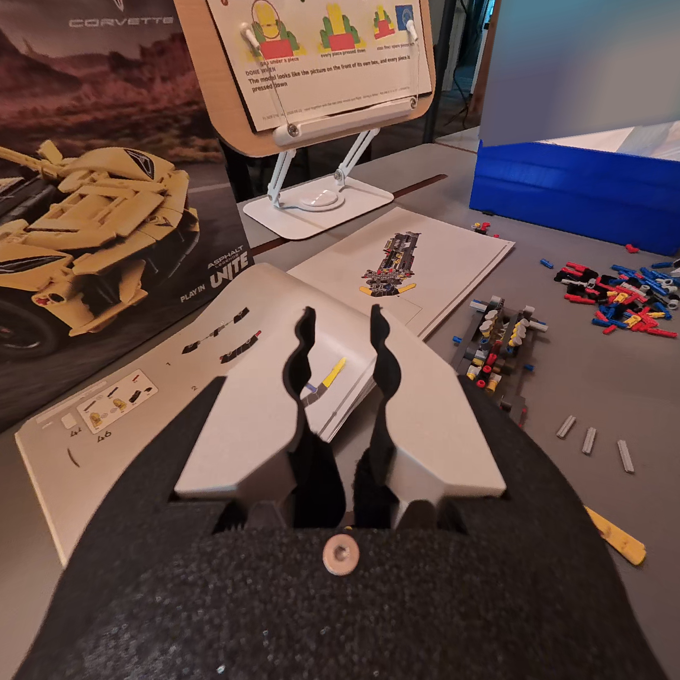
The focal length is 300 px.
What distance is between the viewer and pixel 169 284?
0.30 meters

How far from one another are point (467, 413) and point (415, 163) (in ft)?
2.31

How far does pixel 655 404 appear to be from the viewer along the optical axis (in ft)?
0.77

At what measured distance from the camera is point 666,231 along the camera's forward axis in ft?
1.18

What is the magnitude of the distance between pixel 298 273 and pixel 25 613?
0.34 metres

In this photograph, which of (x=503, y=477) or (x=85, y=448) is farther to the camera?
(x=85, y=448)

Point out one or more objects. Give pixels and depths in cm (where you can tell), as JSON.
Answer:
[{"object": "yellow beam", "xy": [619, 538], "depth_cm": 17.2}, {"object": "open instruction booklet", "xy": [236, 356]}, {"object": "printed sheet", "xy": [317, 66], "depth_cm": 34.4}, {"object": "part-built grey chassis", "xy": [495, 345], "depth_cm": 22.8}]

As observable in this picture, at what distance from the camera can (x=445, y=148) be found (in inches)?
28.03

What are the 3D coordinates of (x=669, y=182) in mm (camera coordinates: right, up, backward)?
(368, 176, -331)

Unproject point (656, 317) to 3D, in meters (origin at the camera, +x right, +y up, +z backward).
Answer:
(0.324, 0.023, -0.300)

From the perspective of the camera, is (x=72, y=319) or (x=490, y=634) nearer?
(x=490, y=634)

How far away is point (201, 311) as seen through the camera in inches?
13.32

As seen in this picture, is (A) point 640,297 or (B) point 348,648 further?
(A) point 640,297

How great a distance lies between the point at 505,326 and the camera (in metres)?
0.27

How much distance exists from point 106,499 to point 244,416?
32 millimetres

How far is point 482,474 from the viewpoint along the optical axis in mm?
65

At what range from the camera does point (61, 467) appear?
22.1 centimetres

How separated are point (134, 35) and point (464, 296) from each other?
0.35 metres
